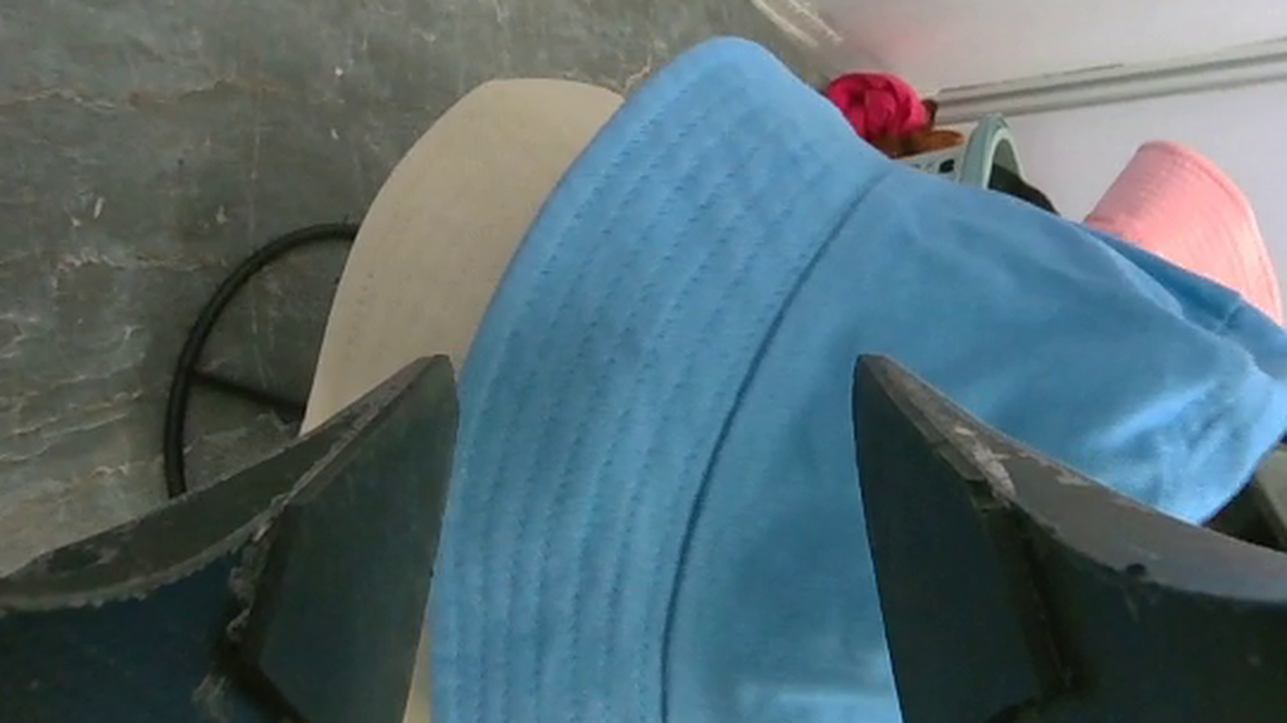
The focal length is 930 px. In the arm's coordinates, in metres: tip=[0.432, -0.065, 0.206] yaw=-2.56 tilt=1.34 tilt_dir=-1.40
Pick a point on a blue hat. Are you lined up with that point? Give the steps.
Blue hat: at (657, 619)
Spot straight below the gripper: (24, 405)
Error right in the image ≈ 0.038 m
Error up in the image ≈ -0.046 m
Image right, in the arm's axes = (cos(yaw), sin(yaw)) = (cos(-2.56), sin(-2.56)) = (-0.836, -0.549)
Image up, in the arm's axes = (-sin(yaw), cos(yaw)) = (0.549, -0.836)
Move = error right × image right + error up × image up = 0.038 × (-0.836, -0.549) + (-0.046) × (0.549, -0.836) = (-0.057, 0.018) m
New position = tip + move = (0.432, -0.065) + (-0.057, 0.018) = (0.375, -0.047) m
Distance to move = √((-0.057)² + 0.018²) = 0.060 m
Lined up (within 0.02 m)? 0.060 ≥ 0.02, so no
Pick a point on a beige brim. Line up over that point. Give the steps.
Beige brim: at (450, 215)
Spot straight below the gripper: (24, 405)
Error right in the image ≈ 0.030 m
Error up in the image ≈ 0.042 m
Image right, in the arm's axes = (cos(yaw), sin(yaw)) = (cos(-2.56), sin(-2.56)) = (-0.836, -0.549)
Image up, in the arm's axes = (-sin(yaw), cos(yaw)) = (0.549, -0.836)
Move = error right × image right + error up × image up = 0.030 × (-0.836, -0.549) + 0.042 × (0.549, -0.836) = (-0.002, -0.052) m
New position = tip + move = (0.432, -0.065) + (-0.002, -0.052) = (0.430, -0.117) m
Distance to move = √((-0.002)² + (-0.052)²) = 0.052 m
Lined up before moving (within 0.02 m)? 0.052 ≥ 0.02, so no
